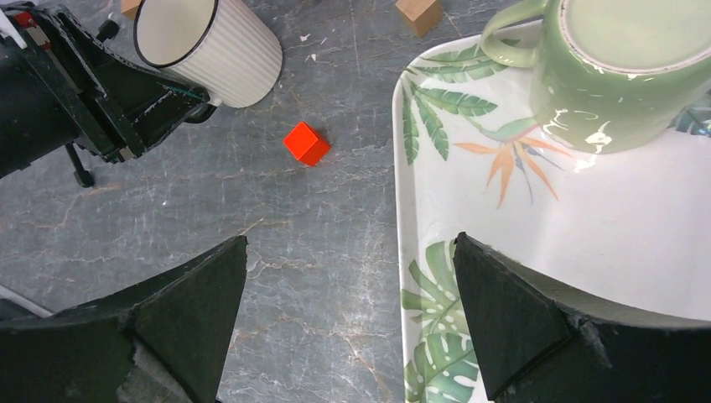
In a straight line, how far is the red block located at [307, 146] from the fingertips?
0.169 m.
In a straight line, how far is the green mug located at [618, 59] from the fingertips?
0.147 m.
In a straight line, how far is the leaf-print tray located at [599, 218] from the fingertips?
0.180 m.
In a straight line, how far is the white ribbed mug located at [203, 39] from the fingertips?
0.214 m.
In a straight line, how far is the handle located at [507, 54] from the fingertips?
0.203 m.
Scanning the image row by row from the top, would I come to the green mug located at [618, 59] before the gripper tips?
Yes.
